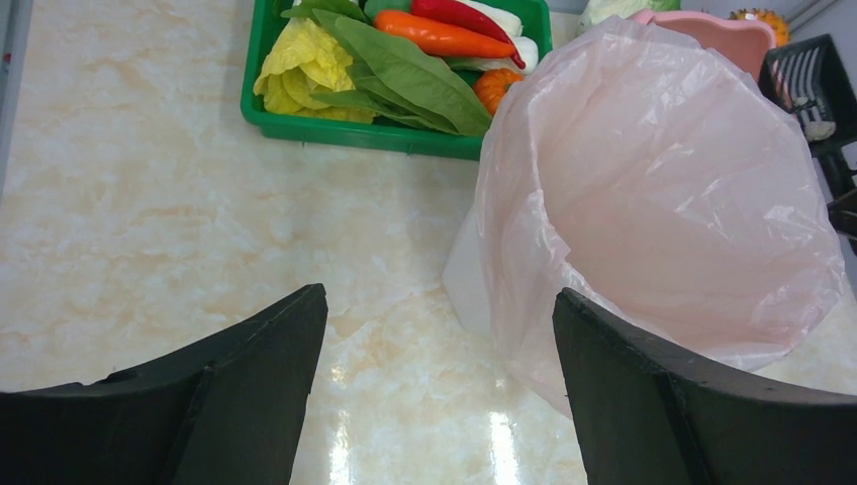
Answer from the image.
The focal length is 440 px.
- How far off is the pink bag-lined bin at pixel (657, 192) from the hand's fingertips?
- ~27.3 cm
